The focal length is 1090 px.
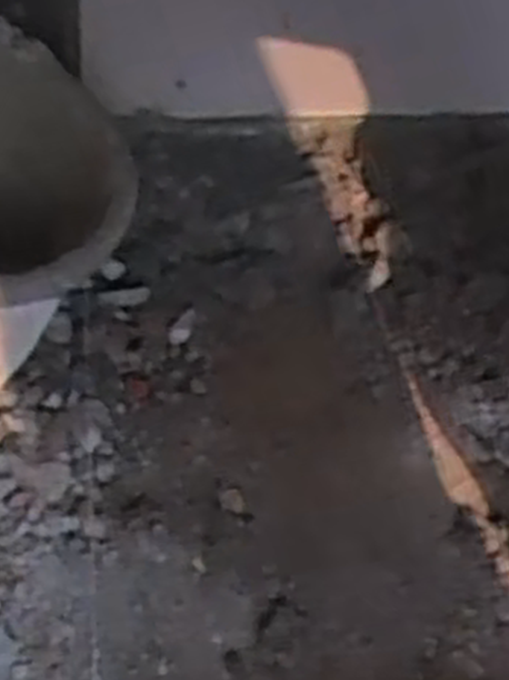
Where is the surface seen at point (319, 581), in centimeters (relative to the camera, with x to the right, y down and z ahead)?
(4.7, 17.6, 80.0)

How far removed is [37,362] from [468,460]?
1.136 ft

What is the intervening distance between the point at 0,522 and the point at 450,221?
466 millimetres

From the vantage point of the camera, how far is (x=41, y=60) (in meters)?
0.792

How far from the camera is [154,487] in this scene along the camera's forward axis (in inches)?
32.41

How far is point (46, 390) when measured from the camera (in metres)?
0.849

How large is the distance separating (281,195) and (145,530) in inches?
12.81

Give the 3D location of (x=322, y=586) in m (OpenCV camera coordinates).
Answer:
(0.049, 0.179, 0.798)

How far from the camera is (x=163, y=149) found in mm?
973

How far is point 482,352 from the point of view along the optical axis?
0.914m

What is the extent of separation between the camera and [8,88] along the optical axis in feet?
2.638

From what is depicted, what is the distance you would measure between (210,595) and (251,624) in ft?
0.117

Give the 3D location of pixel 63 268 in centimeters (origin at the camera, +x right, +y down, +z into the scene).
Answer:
(-11.8, -4.4, 66.8)

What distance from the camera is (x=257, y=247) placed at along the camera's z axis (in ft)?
3.081

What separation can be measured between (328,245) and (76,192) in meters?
0.229

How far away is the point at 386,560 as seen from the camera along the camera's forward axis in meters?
0.819

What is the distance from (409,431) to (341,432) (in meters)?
0.054

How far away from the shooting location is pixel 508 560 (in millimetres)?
830
